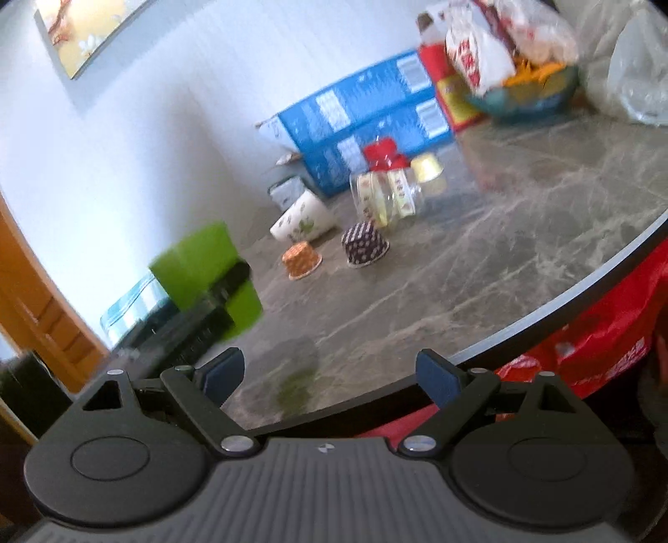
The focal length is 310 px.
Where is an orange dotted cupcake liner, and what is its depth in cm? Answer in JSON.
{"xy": [301, 260], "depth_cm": 35.9}
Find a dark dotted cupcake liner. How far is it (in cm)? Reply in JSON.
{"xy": [364, 244], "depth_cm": 29.9}
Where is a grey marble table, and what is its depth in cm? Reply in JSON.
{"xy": [479, 259], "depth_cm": 21.7}
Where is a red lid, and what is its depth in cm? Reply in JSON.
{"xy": [383, 150], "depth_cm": 47.4}
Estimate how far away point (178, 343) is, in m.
0.147
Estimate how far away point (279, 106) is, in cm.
73.3
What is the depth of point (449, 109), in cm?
53.3
